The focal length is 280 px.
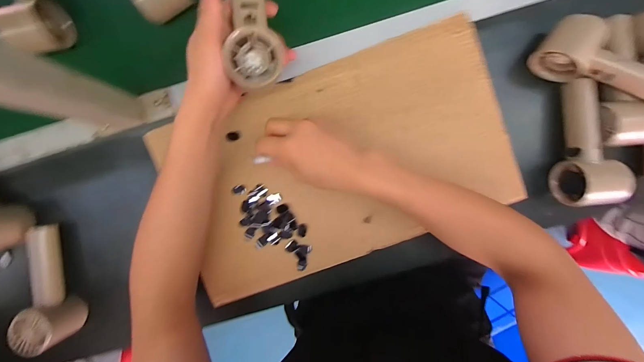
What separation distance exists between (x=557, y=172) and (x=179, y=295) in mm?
508

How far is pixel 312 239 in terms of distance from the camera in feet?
1.322

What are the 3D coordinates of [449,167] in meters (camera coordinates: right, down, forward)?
(0.176, -0.019, 0.390)

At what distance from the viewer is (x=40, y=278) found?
37.7 centimetres

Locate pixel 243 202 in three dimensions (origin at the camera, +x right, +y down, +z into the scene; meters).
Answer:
(-0.113, 0.031, 0.402)

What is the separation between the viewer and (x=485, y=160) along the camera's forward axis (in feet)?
1.269

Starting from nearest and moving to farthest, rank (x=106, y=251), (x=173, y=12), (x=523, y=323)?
(x=523, y=323), (x=173, y=12), (x=106, y=251)

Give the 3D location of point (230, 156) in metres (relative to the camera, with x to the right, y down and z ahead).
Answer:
(-0.130, -0.035, 0.397)

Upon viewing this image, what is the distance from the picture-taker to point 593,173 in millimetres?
351

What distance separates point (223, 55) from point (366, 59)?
0.617 ft

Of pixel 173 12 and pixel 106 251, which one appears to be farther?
pixel 106 251

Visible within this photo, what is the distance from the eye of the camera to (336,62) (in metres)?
0.381

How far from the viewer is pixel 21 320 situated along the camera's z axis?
14.18 inches

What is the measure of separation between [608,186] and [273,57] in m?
0.427

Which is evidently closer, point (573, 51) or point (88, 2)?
point (573, 51)

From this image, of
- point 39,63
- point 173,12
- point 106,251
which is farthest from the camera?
point 106,251

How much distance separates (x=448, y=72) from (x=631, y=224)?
0.581 meters

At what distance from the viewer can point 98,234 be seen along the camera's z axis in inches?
16.87

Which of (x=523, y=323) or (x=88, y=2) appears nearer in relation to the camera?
(x=523, y=323)

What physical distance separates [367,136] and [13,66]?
35.9 centimetres

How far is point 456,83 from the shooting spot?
1.227ft

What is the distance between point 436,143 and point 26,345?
1.978 ft

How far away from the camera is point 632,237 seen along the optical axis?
0.605m
